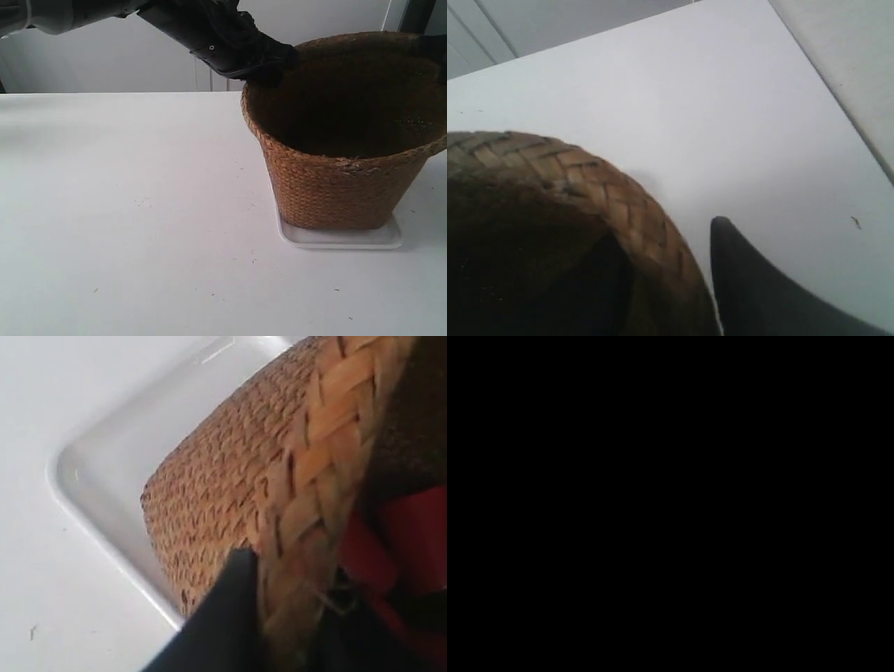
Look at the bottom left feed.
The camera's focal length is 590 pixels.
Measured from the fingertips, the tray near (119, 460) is 10.3 inches away.
